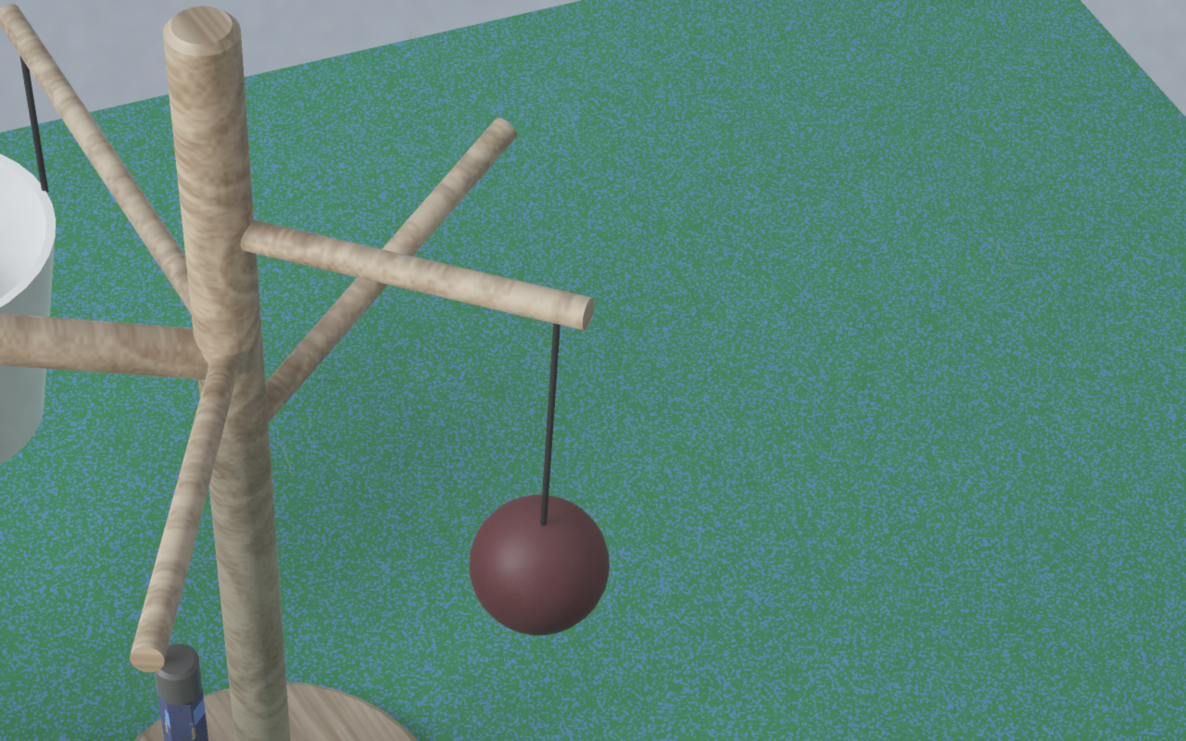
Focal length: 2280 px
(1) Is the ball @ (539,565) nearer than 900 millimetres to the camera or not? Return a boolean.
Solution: true
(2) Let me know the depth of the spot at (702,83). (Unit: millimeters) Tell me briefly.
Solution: I'd say 1118 millimetres.
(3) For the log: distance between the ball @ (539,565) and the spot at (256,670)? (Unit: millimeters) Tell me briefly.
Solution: It comes to 138 millimetres.
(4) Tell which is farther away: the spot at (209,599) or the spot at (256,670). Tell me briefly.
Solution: That's the spot at (209,599).
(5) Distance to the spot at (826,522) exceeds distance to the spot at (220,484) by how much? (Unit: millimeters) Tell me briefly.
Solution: by 278 millimetres
